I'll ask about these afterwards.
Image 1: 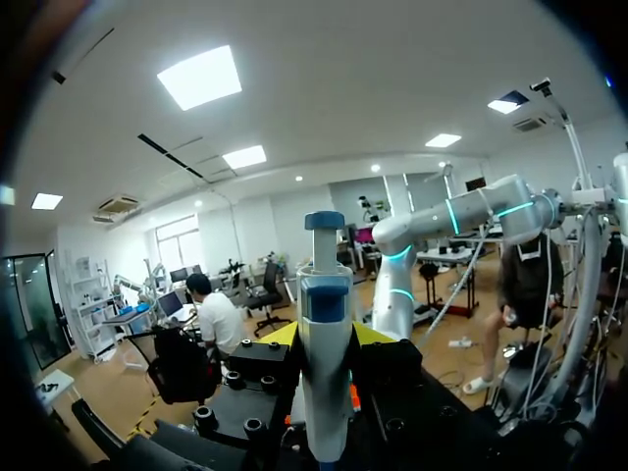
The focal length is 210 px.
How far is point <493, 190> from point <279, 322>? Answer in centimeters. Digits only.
309
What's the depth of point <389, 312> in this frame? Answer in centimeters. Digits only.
44
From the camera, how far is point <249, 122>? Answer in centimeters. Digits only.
192
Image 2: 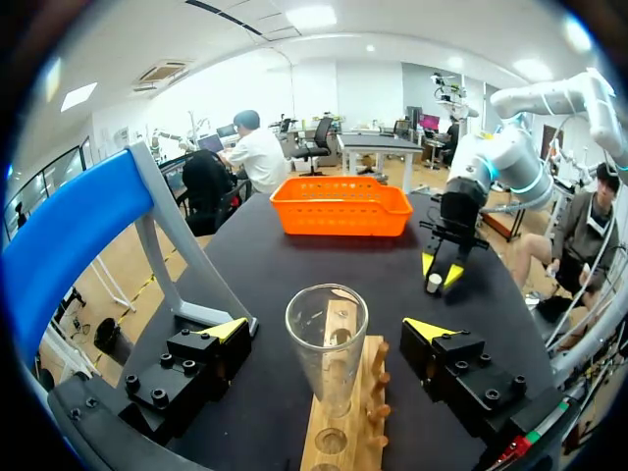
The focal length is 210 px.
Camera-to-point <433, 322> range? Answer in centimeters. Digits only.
26
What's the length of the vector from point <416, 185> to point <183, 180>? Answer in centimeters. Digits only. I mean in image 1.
609
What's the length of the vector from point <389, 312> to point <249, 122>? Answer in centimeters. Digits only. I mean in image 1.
234
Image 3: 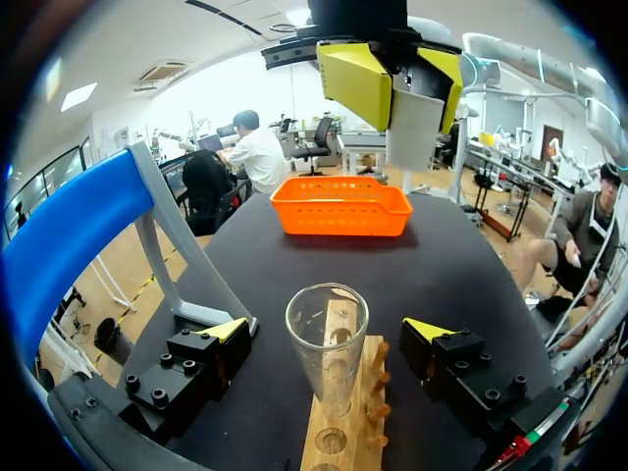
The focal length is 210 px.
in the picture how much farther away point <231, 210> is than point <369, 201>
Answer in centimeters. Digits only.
81
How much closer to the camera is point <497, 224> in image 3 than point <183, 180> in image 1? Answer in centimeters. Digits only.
103
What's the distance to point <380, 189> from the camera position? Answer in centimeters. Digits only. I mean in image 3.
51
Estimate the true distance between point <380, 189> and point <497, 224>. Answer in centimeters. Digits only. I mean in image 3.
219
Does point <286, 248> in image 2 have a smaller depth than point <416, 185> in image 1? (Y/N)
Y
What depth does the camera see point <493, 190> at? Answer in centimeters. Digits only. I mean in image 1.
40
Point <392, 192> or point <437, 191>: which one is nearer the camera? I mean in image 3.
point <392, 192>
